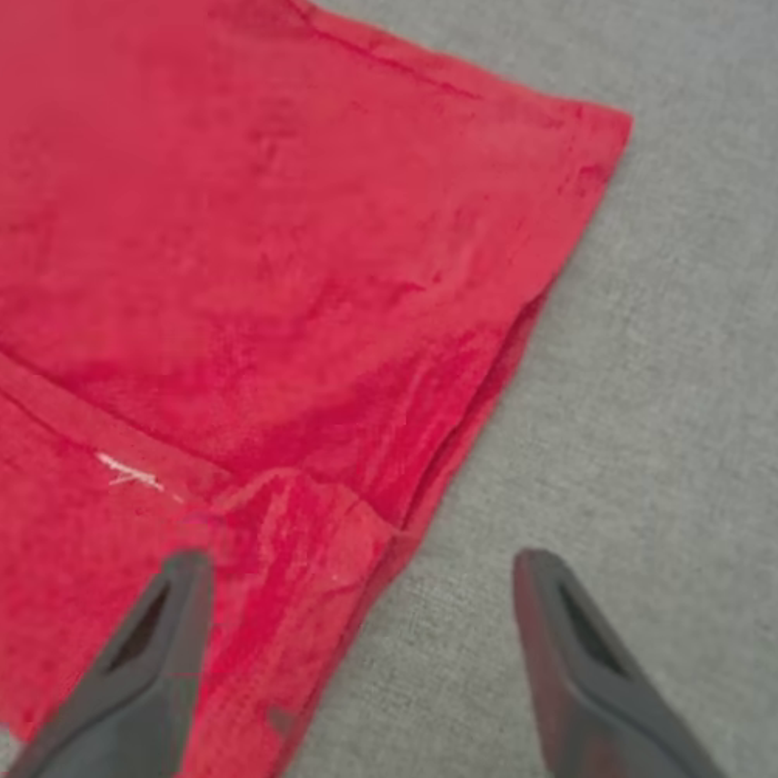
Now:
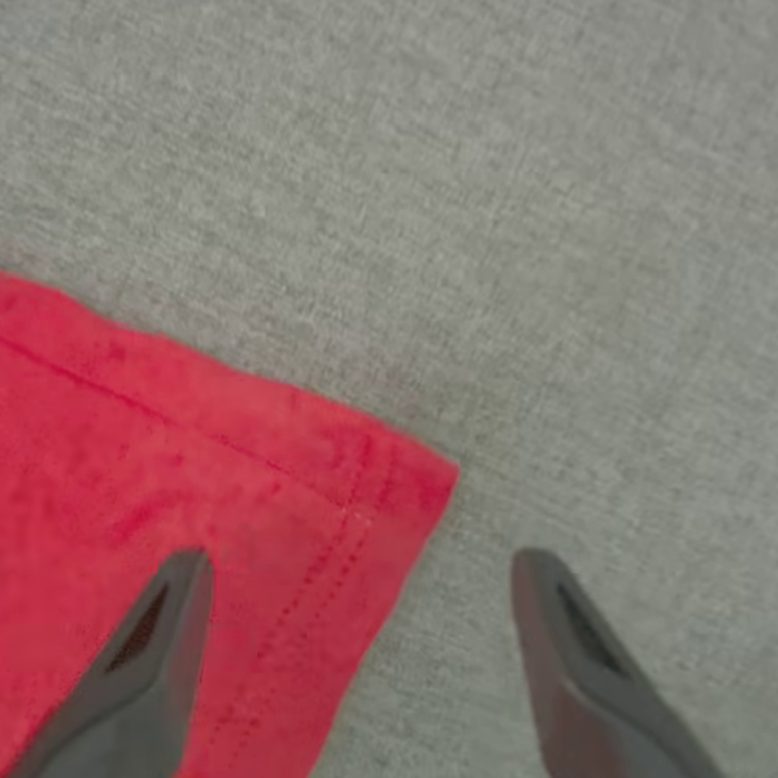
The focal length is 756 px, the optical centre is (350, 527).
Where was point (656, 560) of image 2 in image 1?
[760, 389]
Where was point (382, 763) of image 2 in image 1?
[588, 515]
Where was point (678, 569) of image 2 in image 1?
[775, 396]
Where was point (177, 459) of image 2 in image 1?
[445, 314]
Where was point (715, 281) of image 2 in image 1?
[768, 229]
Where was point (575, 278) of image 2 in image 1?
[680, 224]
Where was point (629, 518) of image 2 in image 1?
[737, 362]
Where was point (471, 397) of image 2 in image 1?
[625, 287]
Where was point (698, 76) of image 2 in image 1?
[738, 125]
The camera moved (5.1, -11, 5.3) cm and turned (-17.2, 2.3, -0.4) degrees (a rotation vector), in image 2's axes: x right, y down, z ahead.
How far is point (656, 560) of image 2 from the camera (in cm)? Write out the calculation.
Match in image 1: (760, 389)
Lens distortion: small
Corrected for the turn = (760, 389) rotated by (17.2, -2.3, 0.4) degrees = (764, 142)
Disparity in y = 142 − 560 = -418 px
Pixels from centre = 142 − 527 = -385 px
Depth = (focal length × move down − pixels from centre × move ahead) ÷ disparity = (756 × (-11) − (-385) × 5.3) ÷ (-418) = (-8316 − (-2040.5)) ÷ (-418) = -6275.5 ÷ (-418) = 15.0 cm
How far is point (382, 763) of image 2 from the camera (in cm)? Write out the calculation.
Match in image 1: (588, 515)
Lens distortion: small
Corrected for the turn = (588, 515) rotated by (17.2, -2.3, 0.4) degrees = (567, 283)
Disparity in y = 283 − 763 = -480 px
Pixels from centre = 283 − 527 = -244 px
Depth = (focal length × move down − pixels from centre × move ahead) ÷ disparity = (756 × (-11) − (-244) × 5.3) ÷ (-480) = (-8316 − (-1293.2)) ÷ (-480) = -7022.8 ÷ (-480) = 14.6 cm
